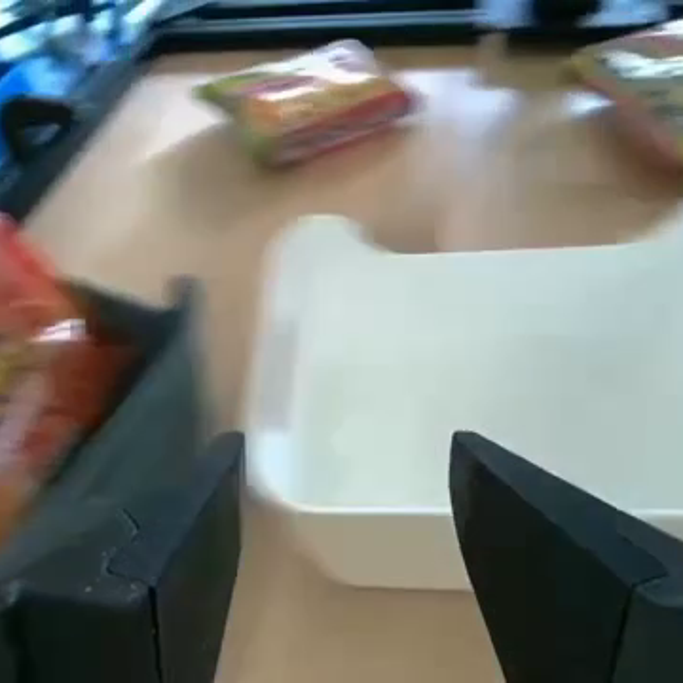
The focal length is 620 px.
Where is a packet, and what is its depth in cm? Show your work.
Position in the image: (313, 101)
Edge pixels: (235, 126), (392, 79)
Size in pixels = √((392 - 235)² + (126 - 79)²) = 164 px
True size ≈ 11.7 cm
Depth = focal length · true size / size in pixels = 620 · 11.7 / 164 = 44.2 cm
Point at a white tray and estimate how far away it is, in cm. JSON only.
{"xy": [606, 353], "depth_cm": 28.7}
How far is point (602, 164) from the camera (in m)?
0.389
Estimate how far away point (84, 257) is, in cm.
40.1
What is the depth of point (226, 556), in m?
0.089
